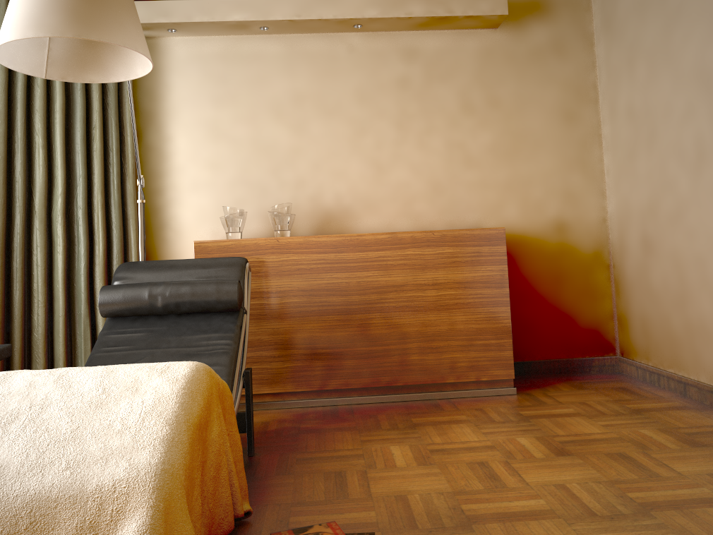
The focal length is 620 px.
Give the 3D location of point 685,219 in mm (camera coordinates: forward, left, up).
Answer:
(3069, -1621, 239)

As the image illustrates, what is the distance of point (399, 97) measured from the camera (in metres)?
3.79

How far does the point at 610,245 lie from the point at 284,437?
2.35 m

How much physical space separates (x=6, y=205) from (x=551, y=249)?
9.97 ft

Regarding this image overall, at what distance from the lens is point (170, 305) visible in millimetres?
2535

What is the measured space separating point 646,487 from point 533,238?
2001 millimetres

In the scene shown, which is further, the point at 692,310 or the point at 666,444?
the point at 692,310

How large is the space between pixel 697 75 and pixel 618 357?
177 centimetres

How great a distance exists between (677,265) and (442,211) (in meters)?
1.31

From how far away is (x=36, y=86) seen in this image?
312 centimetres

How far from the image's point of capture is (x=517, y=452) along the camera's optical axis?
246 centimetres

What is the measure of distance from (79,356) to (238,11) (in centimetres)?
208

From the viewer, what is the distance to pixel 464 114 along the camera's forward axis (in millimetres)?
3809

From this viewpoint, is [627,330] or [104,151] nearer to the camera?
[104,151]

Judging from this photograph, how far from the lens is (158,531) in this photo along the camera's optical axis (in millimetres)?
1207

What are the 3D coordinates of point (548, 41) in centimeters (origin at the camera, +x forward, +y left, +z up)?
(384, -121, 143)

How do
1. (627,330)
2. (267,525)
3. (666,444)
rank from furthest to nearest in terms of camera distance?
(627,330) → (666,444) → (267,525)

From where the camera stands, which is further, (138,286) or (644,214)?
(644,214)

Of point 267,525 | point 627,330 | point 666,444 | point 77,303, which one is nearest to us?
point 267,525

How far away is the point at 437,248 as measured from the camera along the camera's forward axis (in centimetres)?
337

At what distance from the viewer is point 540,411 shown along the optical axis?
3033mm

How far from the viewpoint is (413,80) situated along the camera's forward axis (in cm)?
379

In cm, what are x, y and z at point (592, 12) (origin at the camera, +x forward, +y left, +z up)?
(385, -151, 162)
